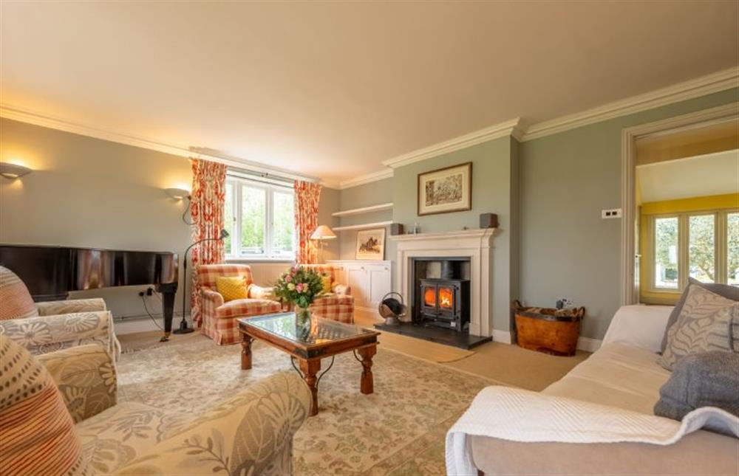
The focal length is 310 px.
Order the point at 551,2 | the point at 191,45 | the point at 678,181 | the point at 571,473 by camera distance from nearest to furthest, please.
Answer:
the point at 571,473
the point at 551,2
the point at 191,45
the point at 678,181

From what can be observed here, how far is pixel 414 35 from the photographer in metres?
2.27

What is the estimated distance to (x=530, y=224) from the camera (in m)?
3.90

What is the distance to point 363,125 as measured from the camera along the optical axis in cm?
380

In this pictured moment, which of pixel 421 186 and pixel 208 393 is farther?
pixel 421 186

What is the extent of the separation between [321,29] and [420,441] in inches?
107

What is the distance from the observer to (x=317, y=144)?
4391 mm

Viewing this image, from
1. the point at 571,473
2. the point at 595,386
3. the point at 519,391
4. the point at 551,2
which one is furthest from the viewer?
the point at 551,2

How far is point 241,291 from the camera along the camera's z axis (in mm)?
4160

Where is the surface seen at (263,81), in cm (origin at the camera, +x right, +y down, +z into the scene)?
(-96, -142, 285)

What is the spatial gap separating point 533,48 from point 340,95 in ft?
5.57

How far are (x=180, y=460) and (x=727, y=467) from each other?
101 centimetres

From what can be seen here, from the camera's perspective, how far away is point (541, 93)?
306 cm

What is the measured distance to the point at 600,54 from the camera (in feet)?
8.09

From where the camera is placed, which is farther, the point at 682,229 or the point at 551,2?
the point at 682,229

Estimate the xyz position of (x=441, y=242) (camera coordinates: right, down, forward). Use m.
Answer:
(0.99, 0.06, 4.30)

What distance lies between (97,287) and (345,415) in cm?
272

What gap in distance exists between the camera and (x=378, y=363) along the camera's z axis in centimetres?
297

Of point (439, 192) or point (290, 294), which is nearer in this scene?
point (290, 294)

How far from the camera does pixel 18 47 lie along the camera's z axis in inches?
94.1

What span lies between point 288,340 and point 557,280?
312 cm

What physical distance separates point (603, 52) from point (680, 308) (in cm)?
197

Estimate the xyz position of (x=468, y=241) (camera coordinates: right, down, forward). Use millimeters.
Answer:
(1284, 48, 4051)
